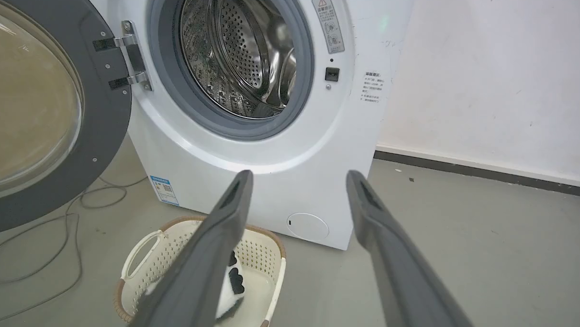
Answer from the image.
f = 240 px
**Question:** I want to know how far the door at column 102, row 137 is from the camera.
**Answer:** 475 mm

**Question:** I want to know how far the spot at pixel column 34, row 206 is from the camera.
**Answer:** 422 mm

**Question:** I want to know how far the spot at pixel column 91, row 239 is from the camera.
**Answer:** 692 mm

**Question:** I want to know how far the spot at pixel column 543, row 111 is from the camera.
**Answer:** 733 mm

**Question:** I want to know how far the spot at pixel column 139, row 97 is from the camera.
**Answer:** 540 mm

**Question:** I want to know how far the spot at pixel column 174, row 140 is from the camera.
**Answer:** 580 mm

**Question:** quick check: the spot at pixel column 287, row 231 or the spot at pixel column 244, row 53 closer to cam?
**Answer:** the spot at pixel column 287, row 231

